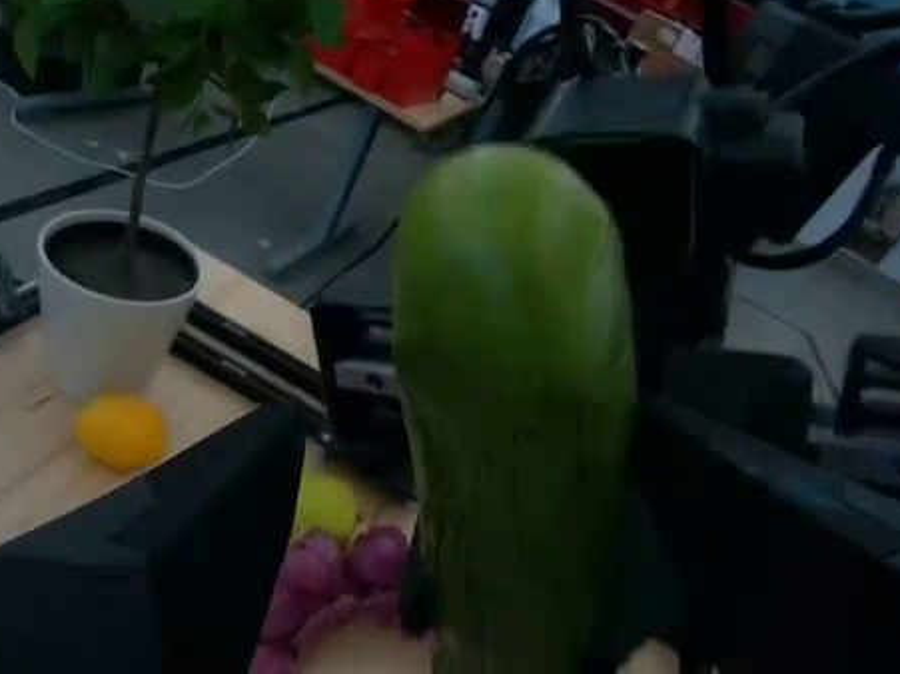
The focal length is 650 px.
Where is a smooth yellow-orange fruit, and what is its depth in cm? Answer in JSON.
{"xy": [122, 433], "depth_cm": 52.0}
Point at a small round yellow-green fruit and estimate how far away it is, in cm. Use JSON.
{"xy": [326, 495], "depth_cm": 53.1}
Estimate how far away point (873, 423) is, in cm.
16.0
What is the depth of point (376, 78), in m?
1.989
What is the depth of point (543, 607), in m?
0.104
